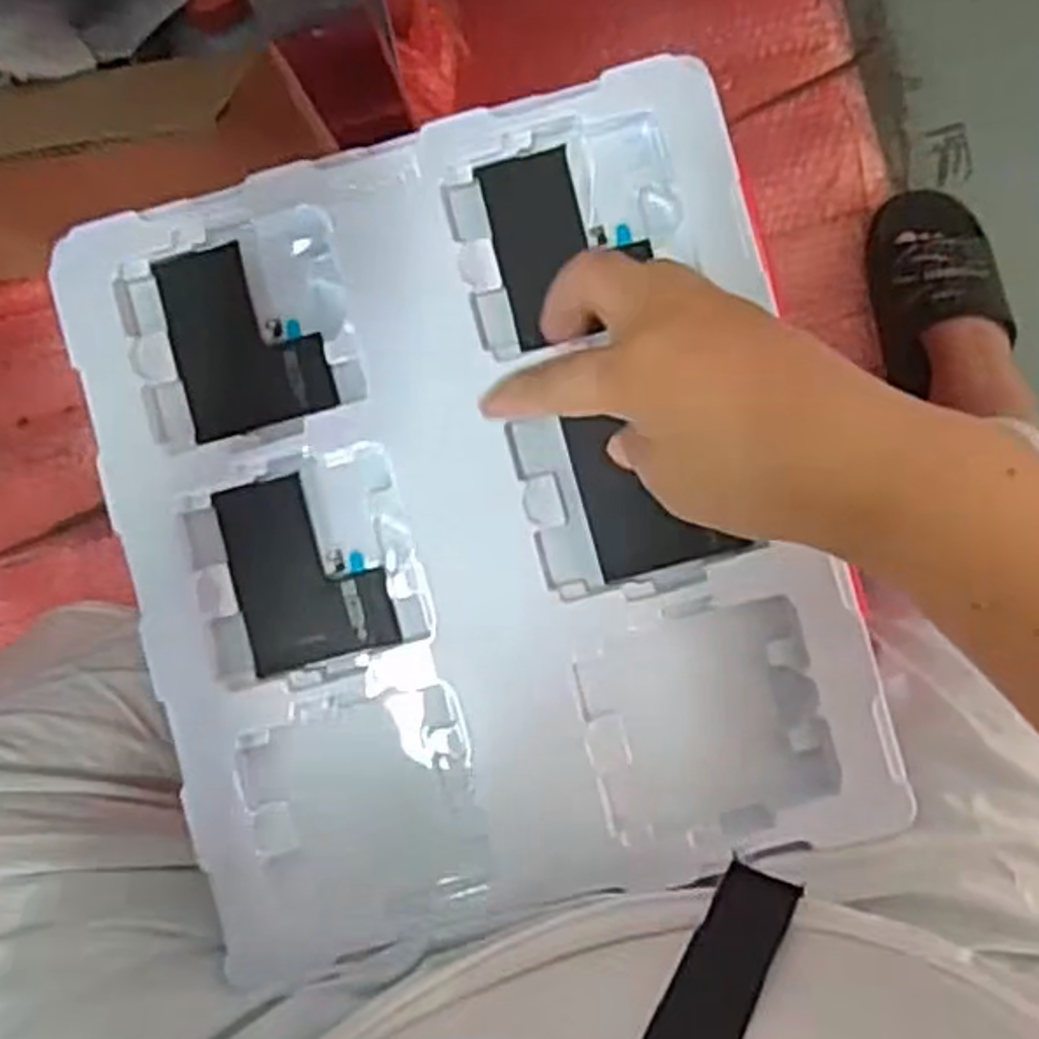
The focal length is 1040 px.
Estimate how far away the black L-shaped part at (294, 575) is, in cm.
42.7
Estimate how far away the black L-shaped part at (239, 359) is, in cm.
43.1
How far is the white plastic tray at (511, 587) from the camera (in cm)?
41.8
